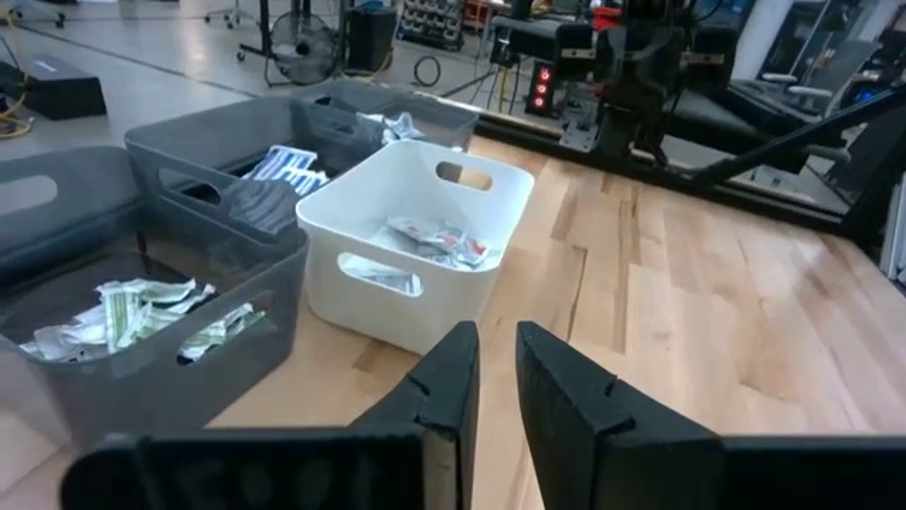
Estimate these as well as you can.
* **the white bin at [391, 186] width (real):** 129 mm
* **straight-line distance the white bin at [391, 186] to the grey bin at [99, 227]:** 209 mm
